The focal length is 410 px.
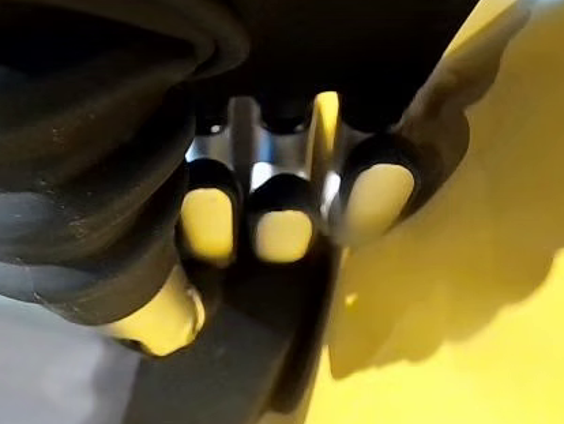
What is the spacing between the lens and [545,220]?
0.10 meters

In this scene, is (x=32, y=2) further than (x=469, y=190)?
No

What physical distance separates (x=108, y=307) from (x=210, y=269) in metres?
0.04

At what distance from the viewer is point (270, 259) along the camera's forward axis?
11.3 centimetres

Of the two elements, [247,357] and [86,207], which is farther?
[247,357]

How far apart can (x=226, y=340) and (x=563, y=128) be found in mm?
97

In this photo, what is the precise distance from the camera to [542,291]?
0.09 meters

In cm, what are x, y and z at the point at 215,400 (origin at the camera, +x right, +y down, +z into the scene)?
(-2.0, 5.9, 12.2)

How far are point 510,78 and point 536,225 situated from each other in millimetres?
44

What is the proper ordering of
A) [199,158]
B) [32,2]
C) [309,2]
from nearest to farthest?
1. [32,2]
2. [309,2]
3. [199,158]

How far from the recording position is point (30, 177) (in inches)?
1.92

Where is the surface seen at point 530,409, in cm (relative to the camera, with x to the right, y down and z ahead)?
(4.8, 3.9, 8.5)

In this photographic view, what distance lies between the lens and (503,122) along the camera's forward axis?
118mm

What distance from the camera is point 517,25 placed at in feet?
0.41

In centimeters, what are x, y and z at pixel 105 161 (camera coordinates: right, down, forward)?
(-2.5, -0.7, 5.6)

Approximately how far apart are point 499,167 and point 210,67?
7.8cm

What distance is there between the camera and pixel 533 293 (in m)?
0.09

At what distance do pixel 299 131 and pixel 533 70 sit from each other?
0.06 meters

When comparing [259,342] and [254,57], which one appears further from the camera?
[259,342]

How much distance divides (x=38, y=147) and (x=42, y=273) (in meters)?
0.02

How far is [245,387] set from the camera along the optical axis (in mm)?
125

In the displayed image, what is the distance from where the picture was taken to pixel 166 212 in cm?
7.2

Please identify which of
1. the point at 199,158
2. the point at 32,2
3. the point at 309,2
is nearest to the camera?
the point at 32,2
